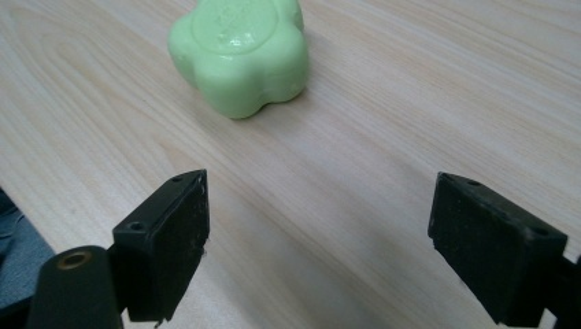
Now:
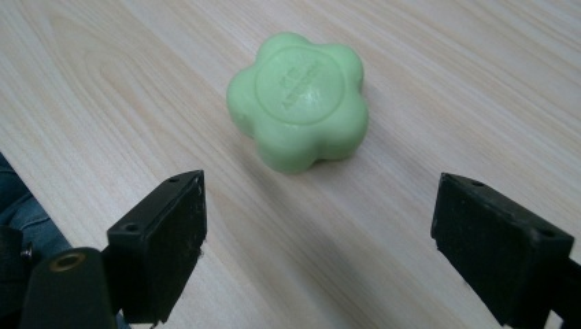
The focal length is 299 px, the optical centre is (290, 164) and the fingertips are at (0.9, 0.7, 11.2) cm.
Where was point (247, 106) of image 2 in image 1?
[185, 46]
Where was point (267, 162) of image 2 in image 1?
[214, 106]
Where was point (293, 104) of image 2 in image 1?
[228, 37]
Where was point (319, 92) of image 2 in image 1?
[253, 24]
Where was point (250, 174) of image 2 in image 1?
[202, 127]
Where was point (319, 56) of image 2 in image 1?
out of view
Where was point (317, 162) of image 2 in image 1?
[265, 106]
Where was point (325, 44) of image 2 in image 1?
out of view
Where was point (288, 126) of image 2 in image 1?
[223, 57]
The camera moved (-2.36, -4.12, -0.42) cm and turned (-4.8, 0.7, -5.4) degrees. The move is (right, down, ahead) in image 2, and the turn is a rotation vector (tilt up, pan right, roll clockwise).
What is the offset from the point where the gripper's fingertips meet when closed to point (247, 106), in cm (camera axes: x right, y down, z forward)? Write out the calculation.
Match in image 1: (185, 46)
Lens distortion: small
With the camera's turn undone = (185, 46) rotated by (4.8, -0.7, 5.4) degrees = (190, 5)
Shift in y = 5 − 106 = -101 px
Pixels from centre = 5 − 164 = -159 px
Depth = (focal length × move down − pixels from centre × move ahead) / shift = (299 × (-4.12) − (-159) × (-0.42)) / (-101) = (-1231.88 − 66.78) / (-101) = -1298.66 / (-101) = 12.9 cm
Right of the camera = (x − centre x) × depth / focal length = (247 − 290) × 12.9 / 299 = -1.9 cm
Down from the camera = (y − centre y) × depth / focal length = (106 − 164) × 12.9 / 299 = -2.5 cm
Offset = (right, down, depth) − fingertips = (-1.9, -2.5, 12.9) − (0.9, 0.7, 11.2) = (-2.8, -3.2, 1.7) cm
Between the fingers? no
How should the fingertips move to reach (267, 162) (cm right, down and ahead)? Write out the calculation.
Match in image 1: (214, 106)
Lens distortion: small
With the camera's turn undone = (214, 106) rotated by (4.8, -0.7, 5.4) degrees = (216, 72)
Shift in y = 72 − 162 = -90 px
Pixels from centre = 72 − 164 = -92 px
Depth = (focal length × move down − pixels from centre × move ahead) / shift = (299 × (-4.12) − (-92) × (-0.42)) / (-90) = (-1231.88 − 38.64) / (-90) = -1270.52 / (-90) = 14.1 cm
Right of the camera = (x − centre x) × depth / focal length = (267 − 290) × 14.1 / 299 = -1.1 cm
Down from the camera = (y − centre y) × depth / focal length = (162 − 164) × 14.1 / 299 = -0.1 cm
Offset = (right, down, depth) − fingertips = (-1.1, -0.1, 14.1) − (0.9, 0.7, 11.2) = (-2.0, -0.8, 2.9) cm
Between the fingers? no
